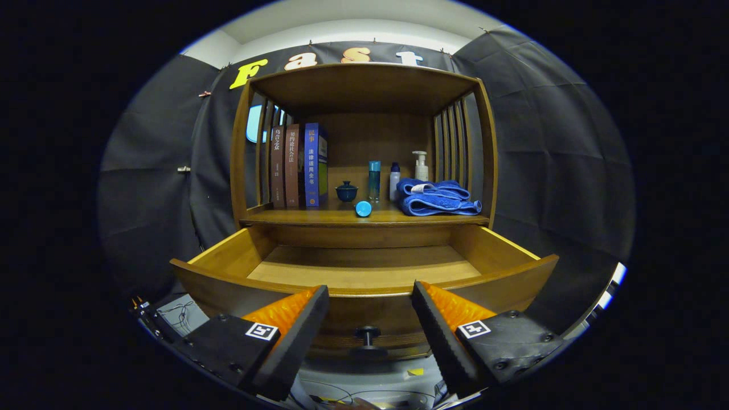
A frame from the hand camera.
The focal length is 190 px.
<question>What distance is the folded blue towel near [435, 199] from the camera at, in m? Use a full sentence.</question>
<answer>The folded blue towel near [435, 199] is at a depth of 0.388 m.</answer>
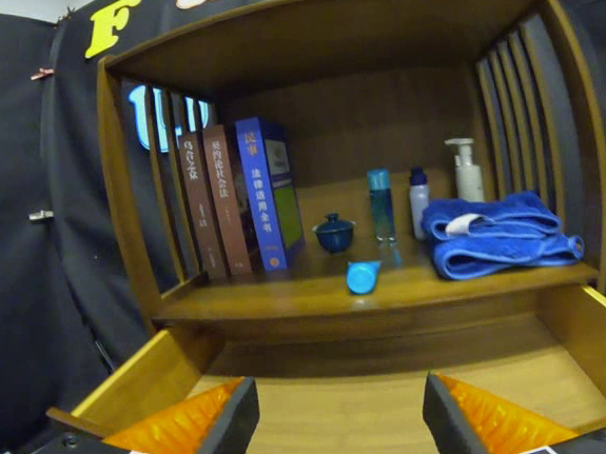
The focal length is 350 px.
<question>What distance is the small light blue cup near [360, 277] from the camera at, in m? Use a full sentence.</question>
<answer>The small light blue cup near [360, 277] is at a depth of 0.383 m.</answer>
